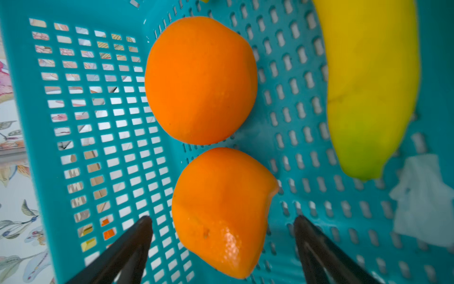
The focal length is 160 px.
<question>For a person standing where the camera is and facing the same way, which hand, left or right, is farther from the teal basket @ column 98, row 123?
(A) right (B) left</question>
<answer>(A)</answer>
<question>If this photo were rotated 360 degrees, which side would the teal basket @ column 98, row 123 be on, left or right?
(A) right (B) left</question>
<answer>(B)</answer>
